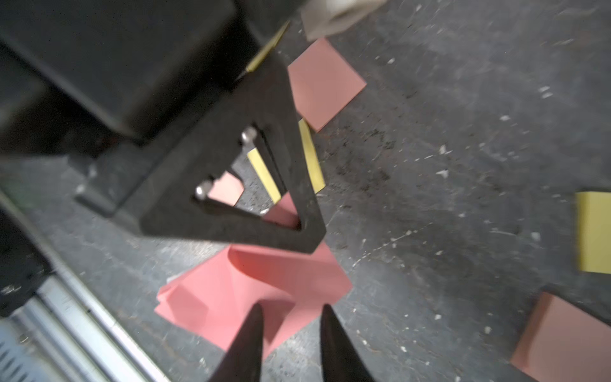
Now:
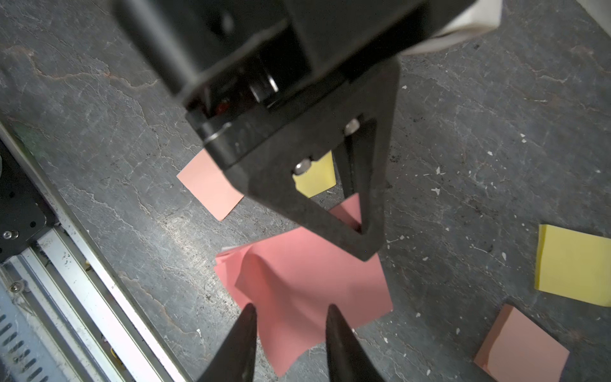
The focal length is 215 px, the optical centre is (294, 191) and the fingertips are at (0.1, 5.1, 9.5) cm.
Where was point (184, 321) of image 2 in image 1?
[186, 352]
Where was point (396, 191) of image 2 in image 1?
[396, 182]
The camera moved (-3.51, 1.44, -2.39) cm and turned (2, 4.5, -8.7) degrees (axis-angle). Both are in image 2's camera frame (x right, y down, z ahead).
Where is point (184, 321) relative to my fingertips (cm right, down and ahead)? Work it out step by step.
Match in image 1: (186, 352)
Lens distortion: small
Without the rotation = (186, 352) rotated by (-2, -4.5, 8.7) degrees = (135, 351)
Parallax in x = 135 - 184 = -49 px
Pixels from centre = 135 - 294 = -159 px
Depth = (focal length * move right - pixels from centre * move ahead) / parallax = (215 * (-3.51) - (-159) * (-2.39)) / (-49) = (-754.65 - 380.01) / (-49) = -1134.66 / (-49) = 23.2 cm
Right of the camera ≈ -11.8 cm
Down from the camera ≈ 13.1 cm
From the fingertips = (right, down, depth) - fingertips = (-11.8, 13.1, 23.2) - (0.1, 5.1, 9.5) = (-11.9, 8.0, 13.7) cm
Between the fingers? no
